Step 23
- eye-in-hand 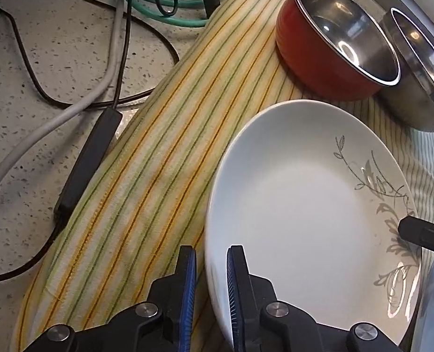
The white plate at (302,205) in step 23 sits 175 mm from the camera.
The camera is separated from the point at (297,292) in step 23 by 158 mm.
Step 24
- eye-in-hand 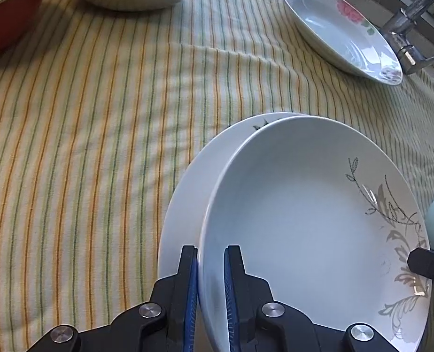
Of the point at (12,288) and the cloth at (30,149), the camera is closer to the point at (12,288).
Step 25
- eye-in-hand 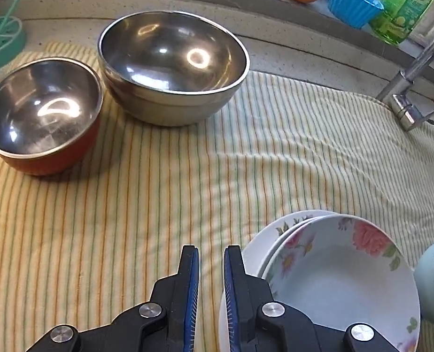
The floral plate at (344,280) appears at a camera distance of 234 mm.
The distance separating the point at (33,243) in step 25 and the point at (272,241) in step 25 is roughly 201 mm.
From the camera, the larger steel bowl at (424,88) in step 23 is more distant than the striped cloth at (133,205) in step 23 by 61 mm.
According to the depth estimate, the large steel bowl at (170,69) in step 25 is 288 mm from the camera.
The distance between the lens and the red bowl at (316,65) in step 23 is 180 mm.
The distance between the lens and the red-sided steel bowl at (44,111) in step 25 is 232 mm.
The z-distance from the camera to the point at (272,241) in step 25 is 231 mm.
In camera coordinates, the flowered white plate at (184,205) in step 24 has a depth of 129 mm.
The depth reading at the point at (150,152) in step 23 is 150 mm.
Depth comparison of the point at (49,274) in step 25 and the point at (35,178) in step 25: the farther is the point at (35,178) in step 25.
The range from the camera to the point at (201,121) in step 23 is 171 mm.
